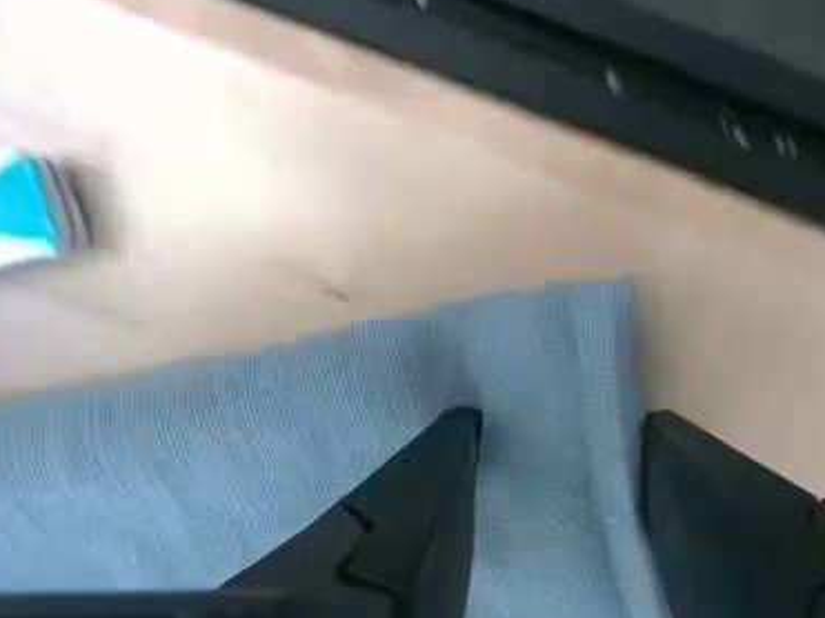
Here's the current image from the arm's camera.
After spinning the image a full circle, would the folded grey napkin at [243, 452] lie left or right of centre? left
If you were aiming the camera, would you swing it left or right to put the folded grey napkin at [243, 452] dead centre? left
